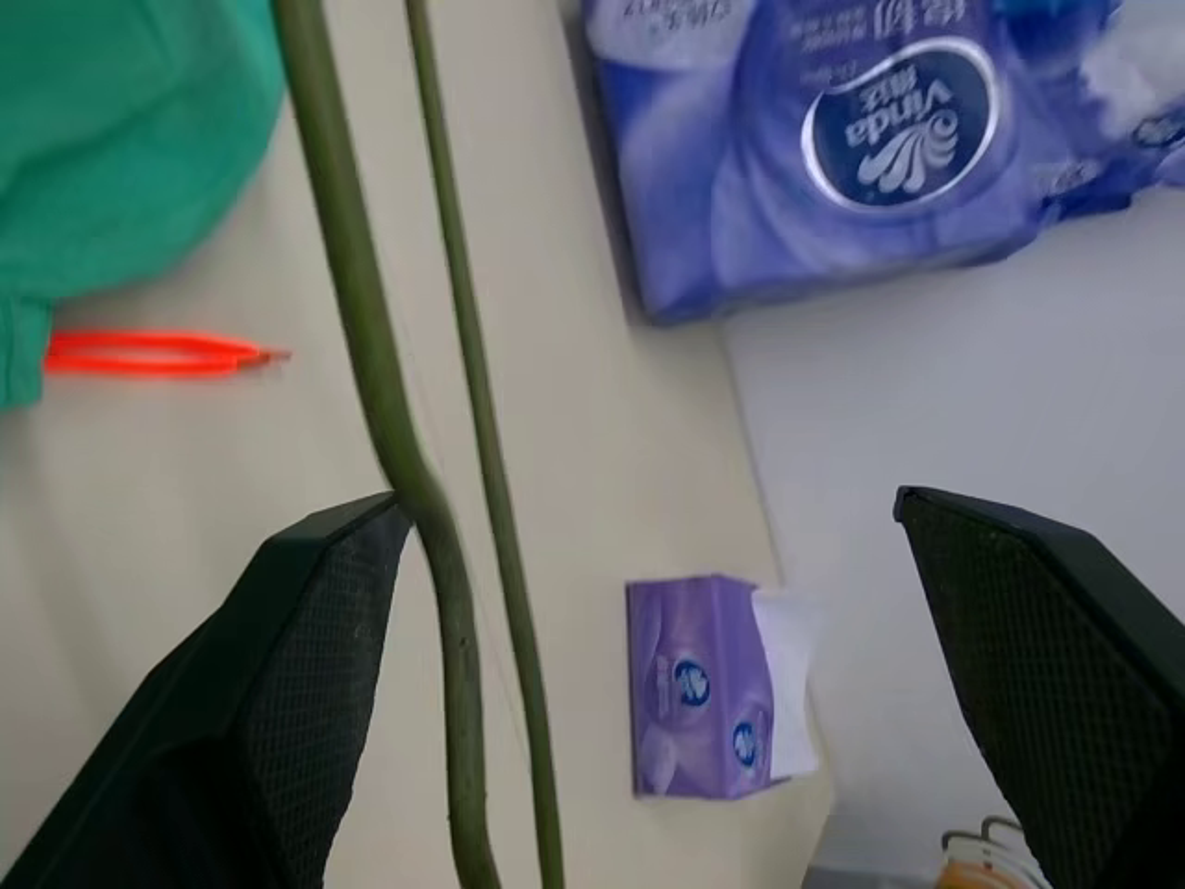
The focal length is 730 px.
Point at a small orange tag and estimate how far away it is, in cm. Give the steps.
Pixel: (158, 354)
Endpoints: (166, 330), (166, 376)
Apparent size = 376 - 330 = 46 px
Physical size ≈ 1.4 cm
Distance from the camera = focal length · physical size / apparent size = 730 · 1.4 / 46 = 22.2 cm
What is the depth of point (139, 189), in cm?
19.0
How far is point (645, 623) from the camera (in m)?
0.415
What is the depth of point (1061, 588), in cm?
6.8
